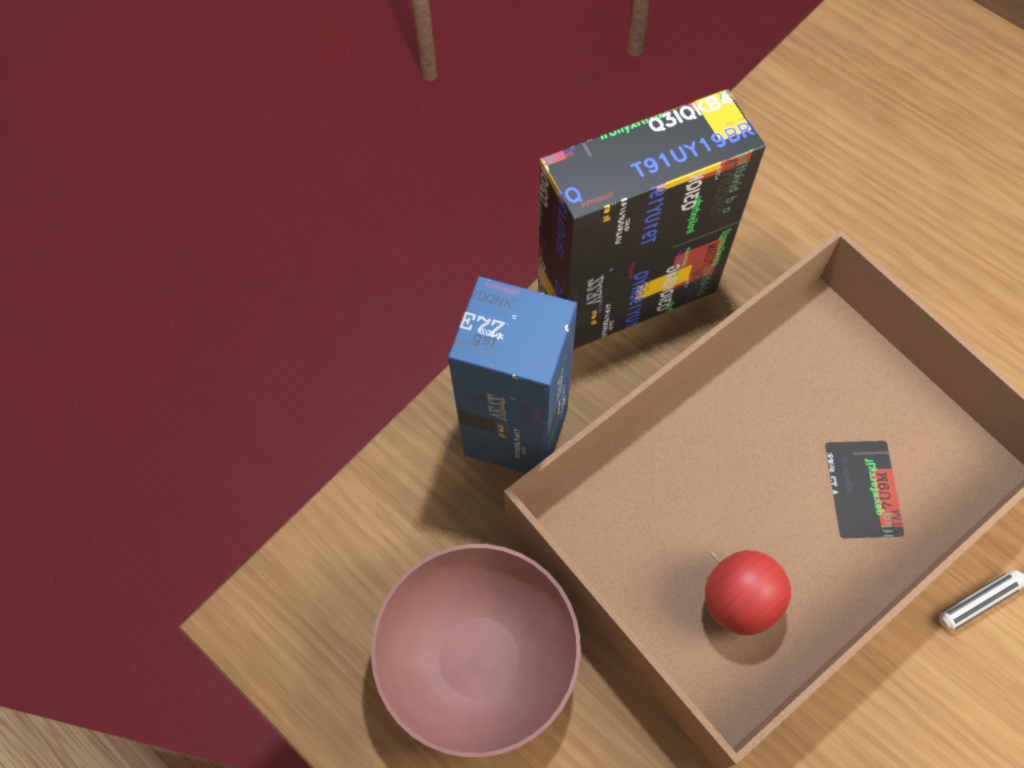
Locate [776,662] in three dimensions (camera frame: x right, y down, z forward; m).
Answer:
(0.211, 0.223, 0.814)

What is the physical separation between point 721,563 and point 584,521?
0.124m

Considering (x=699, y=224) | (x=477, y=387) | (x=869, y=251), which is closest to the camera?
(x=477, y=387)

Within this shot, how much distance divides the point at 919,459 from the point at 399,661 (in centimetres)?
47.4

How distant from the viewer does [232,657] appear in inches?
32.49

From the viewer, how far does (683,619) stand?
2.721 feet

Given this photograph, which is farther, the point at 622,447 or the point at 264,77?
the point at 264,77

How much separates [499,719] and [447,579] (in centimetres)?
11.5

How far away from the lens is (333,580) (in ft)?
2.788

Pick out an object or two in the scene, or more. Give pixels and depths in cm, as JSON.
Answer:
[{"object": "card", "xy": [864, 489], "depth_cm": 87.1}, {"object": "screwdriver", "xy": [982, 600], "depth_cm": 81.9}]

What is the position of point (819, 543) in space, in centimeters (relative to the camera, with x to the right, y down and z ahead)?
(25.8, 13.4, 85.4)

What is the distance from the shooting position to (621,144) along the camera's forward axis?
29.82 inches

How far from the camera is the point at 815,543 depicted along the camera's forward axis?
0.854 metres

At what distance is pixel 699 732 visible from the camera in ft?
2.471

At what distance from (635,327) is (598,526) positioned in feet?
0.640

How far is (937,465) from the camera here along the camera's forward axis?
880mm

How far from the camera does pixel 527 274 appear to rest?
1.685m

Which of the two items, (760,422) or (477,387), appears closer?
(477,387)
